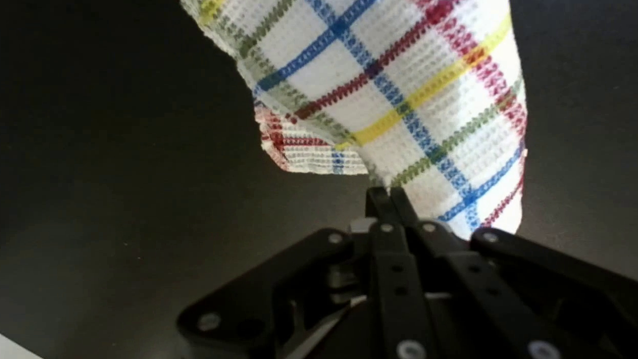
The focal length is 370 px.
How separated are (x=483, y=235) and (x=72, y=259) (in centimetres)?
37.6

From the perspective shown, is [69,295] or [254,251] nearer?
[254,251]

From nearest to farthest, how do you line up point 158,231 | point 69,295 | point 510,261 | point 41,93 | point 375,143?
point 510,261
point 375,143
point 41,93
point 158,231
point 69,295

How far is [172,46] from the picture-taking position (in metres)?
0.228

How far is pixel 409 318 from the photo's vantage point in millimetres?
78

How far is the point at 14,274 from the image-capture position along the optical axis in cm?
38.8

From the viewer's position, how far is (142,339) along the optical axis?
16.60 inches

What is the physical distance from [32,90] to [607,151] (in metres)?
0.380

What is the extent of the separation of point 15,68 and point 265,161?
0.177 m

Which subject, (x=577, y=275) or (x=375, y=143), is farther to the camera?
(x=375, y=143)

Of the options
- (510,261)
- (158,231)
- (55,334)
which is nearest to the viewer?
(510,261)

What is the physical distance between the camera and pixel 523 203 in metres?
0.257

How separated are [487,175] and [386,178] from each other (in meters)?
0.042

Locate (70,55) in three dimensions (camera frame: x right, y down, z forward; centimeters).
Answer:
(-16.0, -8.0, 24.2)

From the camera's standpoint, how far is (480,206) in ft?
0.528

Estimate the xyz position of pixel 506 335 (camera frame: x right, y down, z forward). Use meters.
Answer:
(0.037, 0.031, 0.074)

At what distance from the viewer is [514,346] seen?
7.1cm

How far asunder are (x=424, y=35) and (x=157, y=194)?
0.788 feet

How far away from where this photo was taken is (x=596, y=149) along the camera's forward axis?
0.756ft

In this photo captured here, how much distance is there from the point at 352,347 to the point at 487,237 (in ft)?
0.211

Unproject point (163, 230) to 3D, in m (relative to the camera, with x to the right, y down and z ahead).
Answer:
(-0.131, 0.043, 0.317)

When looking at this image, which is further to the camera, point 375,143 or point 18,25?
point 18,25

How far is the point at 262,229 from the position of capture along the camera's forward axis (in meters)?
0.302
